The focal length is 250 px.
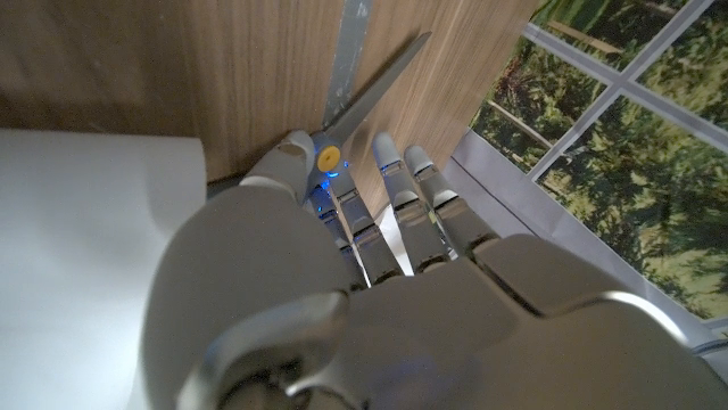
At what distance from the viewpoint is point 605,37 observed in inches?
9.83

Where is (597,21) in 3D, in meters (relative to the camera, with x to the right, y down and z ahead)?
(0.237, -0.172, 0.251)

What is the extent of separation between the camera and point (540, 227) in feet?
1.082

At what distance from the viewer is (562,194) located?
0.306 meters

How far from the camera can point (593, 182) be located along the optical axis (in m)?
0.282

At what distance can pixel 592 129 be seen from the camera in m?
0.273

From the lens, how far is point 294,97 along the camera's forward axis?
102 millimetres

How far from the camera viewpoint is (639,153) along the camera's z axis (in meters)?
0.250

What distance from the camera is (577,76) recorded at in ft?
0.886

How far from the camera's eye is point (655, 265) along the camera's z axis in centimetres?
25.9
